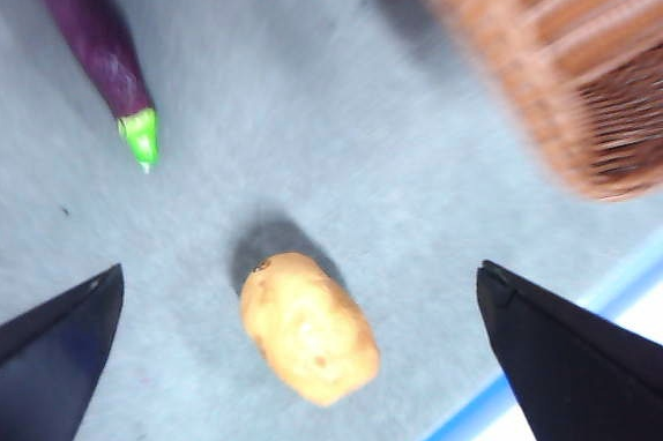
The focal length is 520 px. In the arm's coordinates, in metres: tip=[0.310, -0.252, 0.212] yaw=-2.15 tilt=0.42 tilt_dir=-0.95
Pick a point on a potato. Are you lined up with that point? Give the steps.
Potato: pixel (308, 328)
Where the gripper would land: (252, 228)
Error right in the image ≈ 0.026 m
Error up in the image ≈ -0.049 m
Image right, in the arm's axes = (cos(yaw), sin(yaw)) = (cos(-2.15), sin(-2.15)) = (-0.547, -0.837)
Image up, in the arm's axes = (-sin(yaw), cos(yaw)) = (0.837, -0.547)
Move = error right × image right + error up × image up = 0.026 × (-0.547, -0.837) + (-0.049) × (0.837, -0.547) = (-0.055, 0.005) m
Goal = tip + move = (0.310, -0.252) + (-0.055, 0.005) = (0.255, -0.247) m
Distance to move = √((-0.055)² + 0.005²) = 0.055 m
Lined up (within 0.02 m)? 0.055 ≥ 0.02, so no
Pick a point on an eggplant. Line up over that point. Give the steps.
Eggplant: pixel (73, 12)
Where the gripper would land: (252, 228)
Error right in the image ≈ -0.094 m
Error up in the image ≈ 0.116 m
Image right, in the arm's axes = (cos(yaw), sin(yaw)) = (cos(-2.15), sin(-2.15)) = (-0.547, -0.837)
Image up, in the arm's axes = (-sin(yaw), cos(yaw)) = (0.837, -0.547)
Move = error right × image right + error up × image up = -0.094 × (-0.547, -0.837) + 0.116 × (0.837, -0.547) = (0.149, 0.015) m
Goal = tip + move = (0.310, -0.252) + (0.149, 0.015) = (0.459, -0.237) m
Distance to move = √(0.149² + 0.015²) = 0.150 m
Lined up before the move (within 0.02 m)? 0.150 ≥ 0.02, so no
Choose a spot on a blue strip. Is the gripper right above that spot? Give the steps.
Blue strip: pixel (476, 413)
Where the gripper would land: (252, 228)
Error right in the image ≈ 0.150 m
Error up in the image ≈ -0.128 m
Image right, in the arm's axes = (cos(yaw), sin(yaw)) = (cos(-2.15), sin(-2.15)) = (-0.547, -0.837)
Image up, in the arm's axes = (-sin(yaw), cos(yaw)) = (0.837, -0.547)
Move = error right × image right + error up × image up = 0.150 × (-0.547, -0.837) + (-0.128) × (0.837, -0.547) = (-0.189, -0.056) m
Goal = tip + move = (0.310, -0.252) + (-0.189, -0.056) = (0.121, -0.308) m
Distance to move = √((-0.189)² + (-0.056)²) = 0.197 m
Lined up (within 0.02 m)? 0.197 ≥ 0.02, so no
